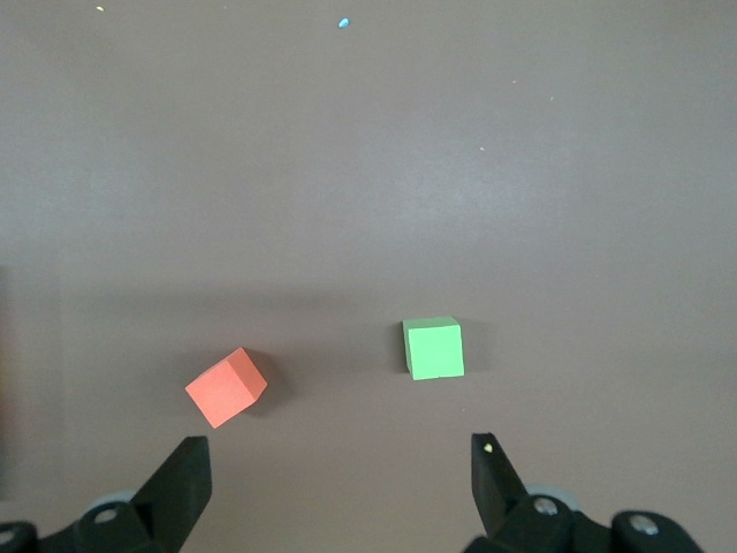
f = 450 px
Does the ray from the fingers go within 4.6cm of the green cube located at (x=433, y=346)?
No
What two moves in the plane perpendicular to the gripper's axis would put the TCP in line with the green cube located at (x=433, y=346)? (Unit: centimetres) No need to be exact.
right 8, down 6
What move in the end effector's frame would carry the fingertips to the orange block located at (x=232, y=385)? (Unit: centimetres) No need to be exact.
left 15, down 10, forward 34
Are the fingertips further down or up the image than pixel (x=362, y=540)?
Up
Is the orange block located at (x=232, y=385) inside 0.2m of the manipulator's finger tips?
No
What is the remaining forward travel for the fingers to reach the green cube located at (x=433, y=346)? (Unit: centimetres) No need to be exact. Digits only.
34
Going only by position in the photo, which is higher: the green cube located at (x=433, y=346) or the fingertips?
The green cube located at (x=433, y=346)
